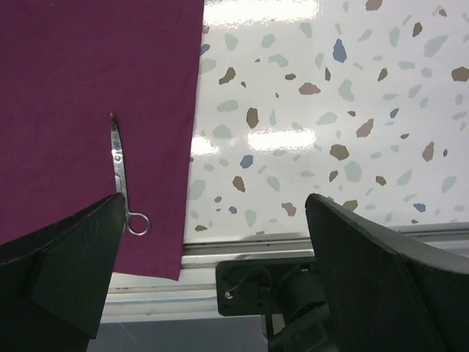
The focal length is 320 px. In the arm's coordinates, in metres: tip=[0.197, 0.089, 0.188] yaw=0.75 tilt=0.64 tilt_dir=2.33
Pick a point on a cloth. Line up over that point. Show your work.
Cloth: at (62, 47)
Going straight down, the gripper lands at: (218, 139)
Offset right in the picture ≈ -0.146 m
Offset up in the picture ≈ 0.088 m
Picture right, in the arm's axes = (cos(yaw), sin(yaw)) = (cos(0.75), sin(0.75)) = (0.732, 0.682)
Picture up, in the arm's axes = (-sin(yaw), cos(yaw)) = (-0.682, 0.732)
Move = offset right * picture right + offset up * picture up = -0.146 * (0.732, 0.682) + 0.088 * (-0.682, 0.732) = (-0.167, -0.035) m
Goal = tip + move = (0.197, 0.089) + (-0.167, -0.035) = (0.030, 0.054) m
Distance to move = sqrt((-0.167)^2 + (-0.035)^2) = 0.171 m
Already lined up (within 0.02 m)? 0.171 >= 0.02, so no
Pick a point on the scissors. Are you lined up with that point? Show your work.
Scissors: at (117, 155)
Going straight down, the gripper lands at: (218, 139)
Offset right in the picture ≈ -0.103 m
Offset up in the picture ≈ -0.015 m
Picture right, in the arm's axes = (cos(yaw), sin(yaw)) = (cos(0.75), sin(0.75)) = (0.732, 0.682)
Picture up, in the arm's axes = (-sin(yaw), cos(yaw)) = (-0.682, 0.732)
Move = offset right * picture right + offset up * picture up = -0.103 * (0.732, 0.682) + (-0.015) * (-0.682, 0.732) = (-0.065, -0.081) m
Goal = tip + move = (0.197, 0.089) + (-0.065, -0.081) = (0.132, 0.008) m
Distance to move = sqrt((-0.065)^2 + (-0.081)^2) = 0.104 m
Lined up (within 0.02 m)? 0.104 >= 0.02, so no
